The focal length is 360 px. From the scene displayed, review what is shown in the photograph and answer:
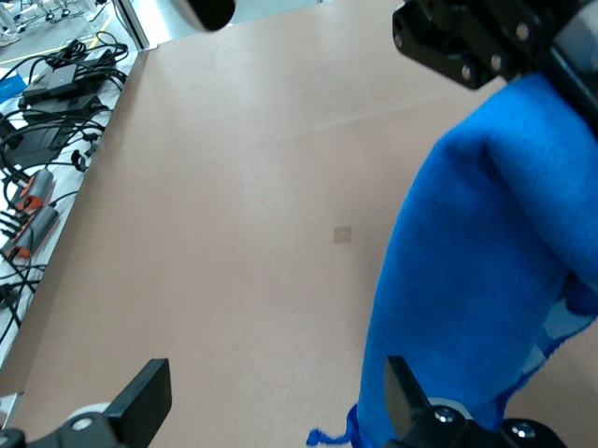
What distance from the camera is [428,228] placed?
135 mm

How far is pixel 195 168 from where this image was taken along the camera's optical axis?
701 mm

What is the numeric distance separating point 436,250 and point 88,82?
1234mm

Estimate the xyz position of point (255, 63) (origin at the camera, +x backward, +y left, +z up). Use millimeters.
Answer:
(-1023, 131, 469)

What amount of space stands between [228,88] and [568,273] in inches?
37.06

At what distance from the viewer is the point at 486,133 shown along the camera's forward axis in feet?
0.368

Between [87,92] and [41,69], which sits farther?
[41,69]

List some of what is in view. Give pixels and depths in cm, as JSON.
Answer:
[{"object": "towel", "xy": [487, 260], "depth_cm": 13.3}]

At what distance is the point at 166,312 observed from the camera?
0.477 m

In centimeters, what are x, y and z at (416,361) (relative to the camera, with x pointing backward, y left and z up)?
(-16.9, -5.4, -6.3)

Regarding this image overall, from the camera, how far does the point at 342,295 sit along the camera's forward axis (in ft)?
1.455

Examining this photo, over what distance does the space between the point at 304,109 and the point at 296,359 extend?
556mm

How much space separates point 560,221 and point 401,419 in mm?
81

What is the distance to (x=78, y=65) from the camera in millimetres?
1091

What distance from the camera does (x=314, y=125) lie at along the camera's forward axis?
0.729m

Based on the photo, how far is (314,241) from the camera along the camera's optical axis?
1.685ft

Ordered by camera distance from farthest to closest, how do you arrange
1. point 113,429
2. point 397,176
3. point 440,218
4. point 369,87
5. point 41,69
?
point 41,69 > point 369,87 > point 397,176 > point 440,218 > point 113,429

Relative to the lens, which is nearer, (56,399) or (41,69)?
(56,399)
